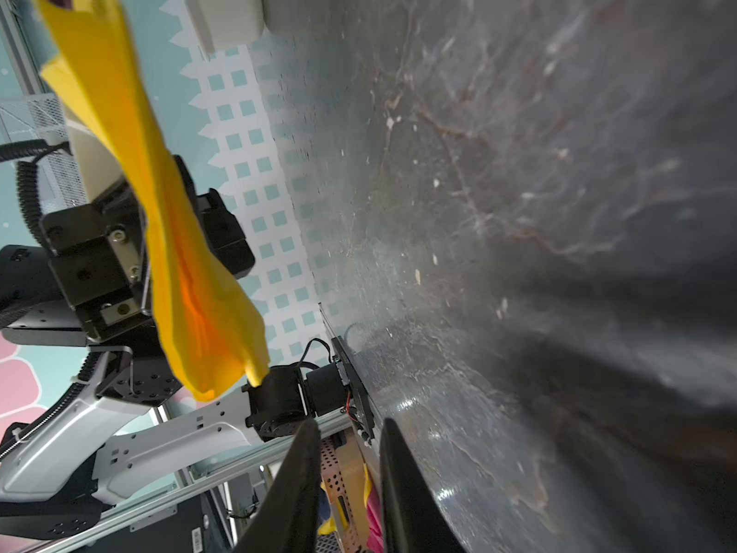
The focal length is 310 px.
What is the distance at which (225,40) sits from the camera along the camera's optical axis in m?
0.28

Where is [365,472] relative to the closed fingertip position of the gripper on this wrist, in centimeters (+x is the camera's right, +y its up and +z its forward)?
(-0.3, -36.9, 62.4)

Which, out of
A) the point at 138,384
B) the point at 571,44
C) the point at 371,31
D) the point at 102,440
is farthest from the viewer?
the point at 102,440

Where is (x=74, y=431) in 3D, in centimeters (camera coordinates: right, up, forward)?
(-27.9, -13.7, 28.1)

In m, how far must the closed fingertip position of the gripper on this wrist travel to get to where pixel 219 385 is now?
0.05

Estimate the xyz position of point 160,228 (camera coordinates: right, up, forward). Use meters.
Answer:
(-0.058, 0.012, 0.082)

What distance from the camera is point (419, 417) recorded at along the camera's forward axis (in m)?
0.18

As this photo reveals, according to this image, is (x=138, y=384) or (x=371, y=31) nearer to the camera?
(x=371, y=31)

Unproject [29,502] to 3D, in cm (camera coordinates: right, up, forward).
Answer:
(-35.6, -22.3, 31.1)

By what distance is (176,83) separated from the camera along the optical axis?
0.63 metres

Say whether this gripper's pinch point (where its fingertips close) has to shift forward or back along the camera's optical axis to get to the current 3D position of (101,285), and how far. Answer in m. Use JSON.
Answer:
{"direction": "forward", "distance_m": 0.069}

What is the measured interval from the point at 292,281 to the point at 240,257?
1.800ft

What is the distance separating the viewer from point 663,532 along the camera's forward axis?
5.8 cm

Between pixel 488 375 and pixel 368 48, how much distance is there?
4.27 inches

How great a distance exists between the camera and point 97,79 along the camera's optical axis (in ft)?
0.21

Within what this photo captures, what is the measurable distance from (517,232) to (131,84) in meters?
0.09

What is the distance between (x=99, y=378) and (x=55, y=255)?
158 millimetres

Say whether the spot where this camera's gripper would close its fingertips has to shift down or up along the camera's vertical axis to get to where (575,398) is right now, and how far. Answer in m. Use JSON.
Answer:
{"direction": "up", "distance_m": 0.023}

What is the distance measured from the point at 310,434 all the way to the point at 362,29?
12.3cm

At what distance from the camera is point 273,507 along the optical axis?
6.3 cm

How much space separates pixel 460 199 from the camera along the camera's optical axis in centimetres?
8.3

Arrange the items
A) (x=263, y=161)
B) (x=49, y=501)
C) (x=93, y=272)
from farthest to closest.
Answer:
(x=263, y=161)
(x=49, y=501)
(x=93, y=272)

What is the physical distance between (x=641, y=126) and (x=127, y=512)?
1034mm

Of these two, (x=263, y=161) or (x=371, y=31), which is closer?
(x=371, y=31)

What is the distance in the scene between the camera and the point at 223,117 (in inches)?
26.08

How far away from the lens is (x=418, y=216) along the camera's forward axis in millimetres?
109
